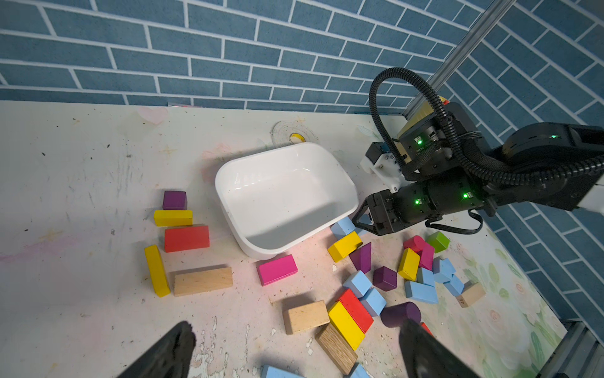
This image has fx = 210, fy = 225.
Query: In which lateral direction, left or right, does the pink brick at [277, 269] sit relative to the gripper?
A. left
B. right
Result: A
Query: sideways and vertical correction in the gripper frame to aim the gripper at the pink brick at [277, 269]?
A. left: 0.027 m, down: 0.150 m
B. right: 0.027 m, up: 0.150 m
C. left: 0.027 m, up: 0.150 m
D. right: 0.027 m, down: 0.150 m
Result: A
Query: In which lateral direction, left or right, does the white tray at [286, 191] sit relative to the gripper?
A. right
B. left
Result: B
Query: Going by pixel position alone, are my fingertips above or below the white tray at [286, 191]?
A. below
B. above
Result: A
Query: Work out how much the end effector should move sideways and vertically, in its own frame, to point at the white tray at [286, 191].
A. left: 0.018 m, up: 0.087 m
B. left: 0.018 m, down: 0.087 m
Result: B
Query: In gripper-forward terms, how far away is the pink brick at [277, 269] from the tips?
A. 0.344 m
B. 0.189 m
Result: B
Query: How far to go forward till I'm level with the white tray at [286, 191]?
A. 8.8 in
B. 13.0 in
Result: B
